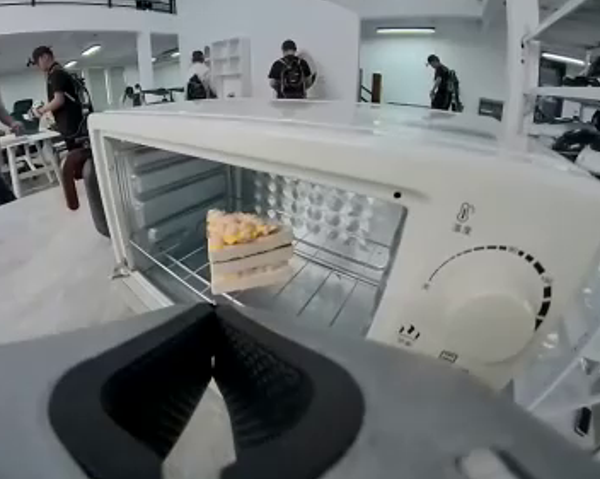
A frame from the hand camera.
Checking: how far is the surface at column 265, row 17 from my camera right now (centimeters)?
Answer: 298.7 centimeters
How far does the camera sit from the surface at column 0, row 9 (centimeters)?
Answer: 103.6 centimeters
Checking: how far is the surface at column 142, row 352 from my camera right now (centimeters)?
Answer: 6.6 centimeters
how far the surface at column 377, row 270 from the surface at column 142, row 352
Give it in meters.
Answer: 0.385 meters
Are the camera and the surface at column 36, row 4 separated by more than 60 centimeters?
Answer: Yes
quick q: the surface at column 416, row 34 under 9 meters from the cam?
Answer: Yes
